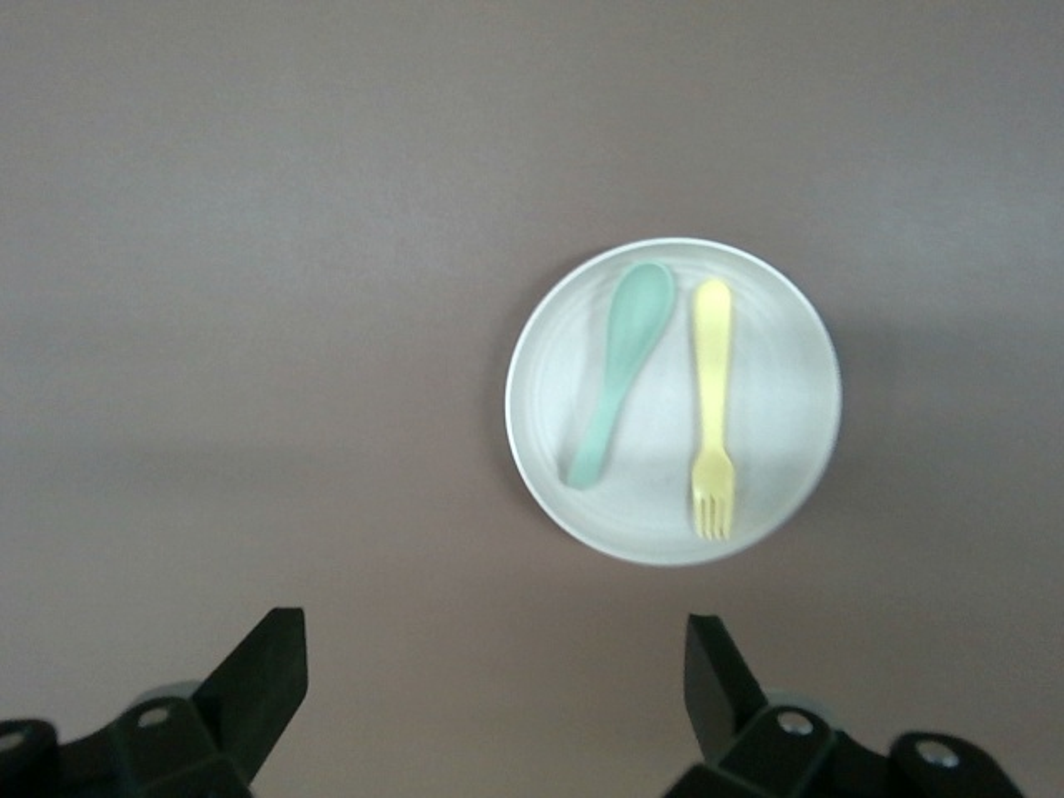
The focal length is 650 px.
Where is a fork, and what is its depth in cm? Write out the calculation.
Pixel: (710, 472)
Edge pixels: (713, 280), (713, 539)
Size in pixels = 539 − 280 = 259 px
Real size ≈ 16.4 cm
Distance from the camera = focal length × real size / size in pixels = 650 × 16.4 / 259 = 41.2 cm
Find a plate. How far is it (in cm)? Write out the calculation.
Pixel: (785, 386)
Edge pixels: (506, 401), (840, 401)
Size in pixels = 840 − 506 = 334 px
Real size ≈ 20.4 cm
Distance from the camera = focal length × real size / size in pixels = 650 × 20.4 / 334 = 39.7 cm
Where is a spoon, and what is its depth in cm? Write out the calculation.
Pixel: (644, 295)
Edge pixels: (570, 484), (657, 265)
Size in pixels = √((657 − 570)² + (484 − 265)²) = 236 px
Real size ≈ 14.6 cm
Distance from the camera = focal length × real size / size in pixels = 650 × 14.6 / 236 = 40.2 cm
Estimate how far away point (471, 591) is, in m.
0.435
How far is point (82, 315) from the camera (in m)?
0.408
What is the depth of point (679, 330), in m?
0.398
